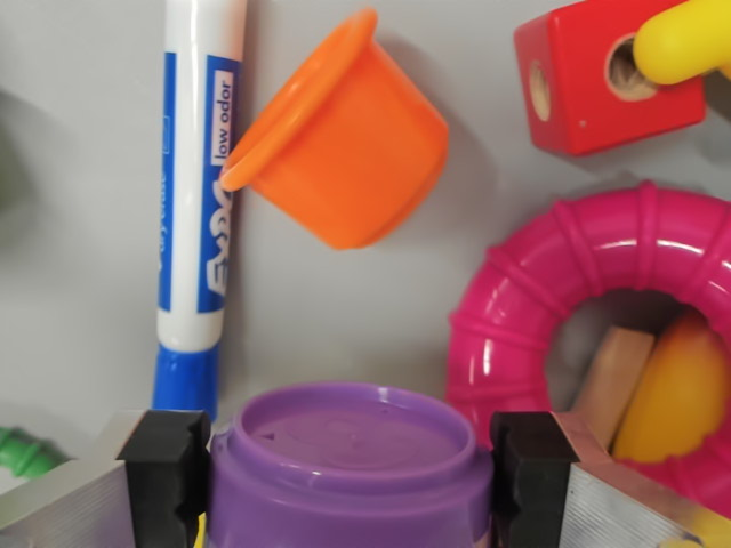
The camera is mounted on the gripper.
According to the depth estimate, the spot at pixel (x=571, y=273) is 14.5 centimeters from the camera.
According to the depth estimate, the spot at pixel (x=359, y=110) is 12.0 centimeters from the camera.
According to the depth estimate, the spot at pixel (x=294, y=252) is 16.7 centimeters from the camera.
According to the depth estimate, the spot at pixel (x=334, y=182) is 12.4 centimeters from the camera.
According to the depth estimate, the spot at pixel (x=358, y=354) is 17.7 centimeters from the camera.
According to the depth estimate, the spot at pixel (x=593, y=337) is 17.6 centimeters from the camera.
